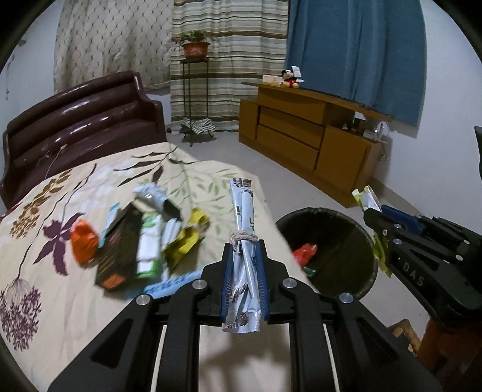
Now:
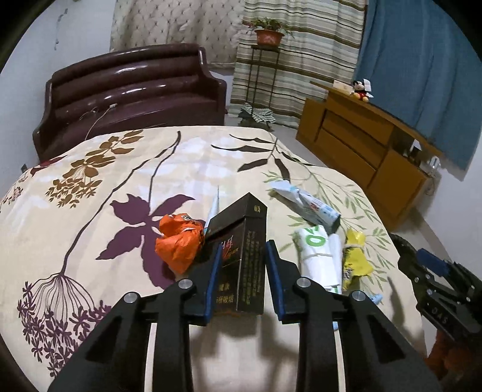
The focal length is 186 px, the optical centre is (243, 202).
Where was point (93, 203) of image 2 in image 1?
[34, 231]
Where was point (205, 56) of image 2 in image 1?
[141, 81]
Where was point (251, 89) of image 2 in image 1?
[187, 103]
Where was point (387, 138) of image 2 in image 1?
[321, 117]
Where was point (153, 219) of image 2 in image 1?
[61, 232]
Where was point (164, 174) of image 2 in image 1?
[74, 200]
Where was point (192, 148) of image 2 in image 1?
[100, 175]
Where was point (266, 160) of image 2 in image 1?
[150, 170]
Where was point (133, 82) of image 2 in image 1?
[79, 120]
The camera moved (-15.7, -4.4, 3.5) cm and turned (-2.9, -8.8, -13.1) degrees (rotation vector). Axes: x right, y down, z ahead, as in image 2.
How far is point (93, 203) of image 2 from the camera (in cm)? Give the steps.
Same point in image 1: (34, 231)
Lens distortion: too large to triangulate
Depth ≈ 18.7 cm
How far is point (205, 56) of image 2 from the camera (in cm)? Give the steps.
Same point in image 1: (141, 81)
Lens distortion: too large to triangulate
Depth ≈ 162.9 cm
